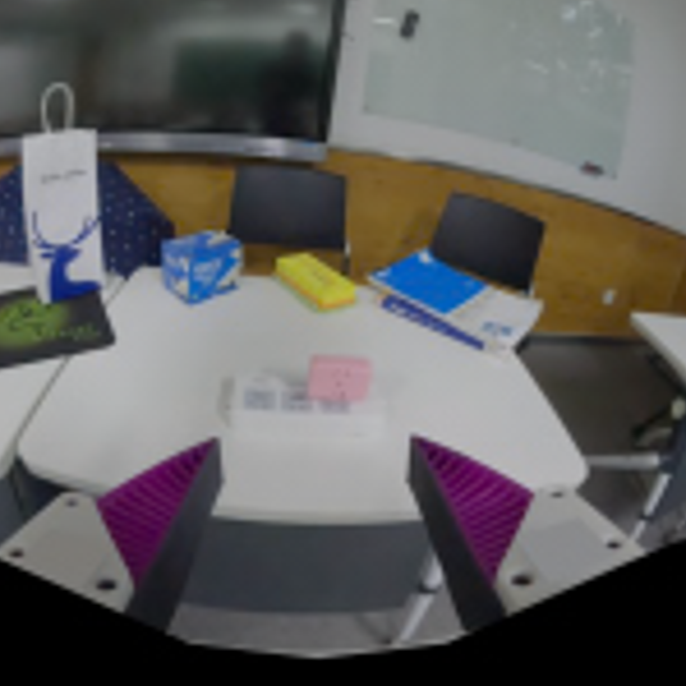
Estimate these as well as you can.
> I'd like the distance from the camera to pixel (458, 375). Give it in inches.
Depth: 23.7 inches.
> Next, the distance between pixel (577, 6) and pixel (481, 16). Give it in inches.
About 24.6 inches.
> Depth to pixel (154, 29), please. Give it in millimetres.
Looks like 1045 millimetres.
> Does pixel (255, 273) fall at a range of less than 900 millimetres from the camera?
no
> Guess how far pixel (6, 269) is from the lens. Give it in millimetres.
Depth: 610 millimetres.
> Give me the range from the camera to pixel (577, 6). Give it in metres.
I'd estimate 1.150 metres.
